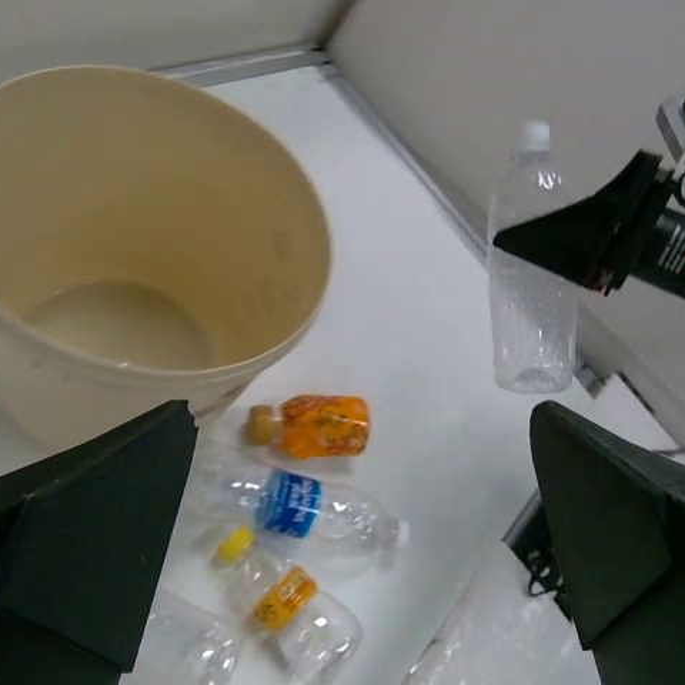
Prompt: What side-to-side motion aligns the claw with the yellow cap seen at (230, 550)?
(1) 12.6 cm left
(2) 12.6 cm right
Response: 1

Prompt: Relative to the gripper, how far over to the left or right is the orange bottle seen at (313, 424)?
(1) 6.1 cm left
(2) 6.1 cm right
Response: 1

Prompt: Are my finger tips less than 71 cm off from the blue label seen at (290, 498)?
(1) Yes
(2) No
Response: 1

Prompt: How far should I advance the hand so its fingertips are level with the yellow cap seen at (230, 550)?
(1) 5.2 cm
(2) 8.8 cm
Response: 2

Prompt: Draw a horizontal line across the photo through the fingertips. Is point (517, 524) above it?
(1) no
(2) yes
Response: 1

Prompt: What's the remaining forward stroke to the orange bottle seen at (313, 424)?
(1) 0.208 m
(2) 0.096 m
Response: 1

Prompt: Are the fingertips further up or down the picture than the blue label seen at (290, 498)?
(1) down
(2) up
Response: 2

